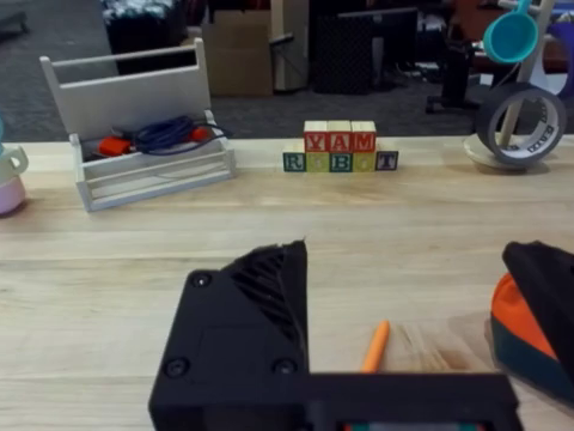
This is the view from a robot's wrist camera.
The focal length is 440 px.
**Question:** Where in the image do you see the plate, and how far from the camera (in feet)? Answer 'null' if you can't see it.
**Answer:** null

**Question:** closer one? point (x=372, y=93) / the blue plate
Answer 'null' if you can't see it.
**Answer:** null

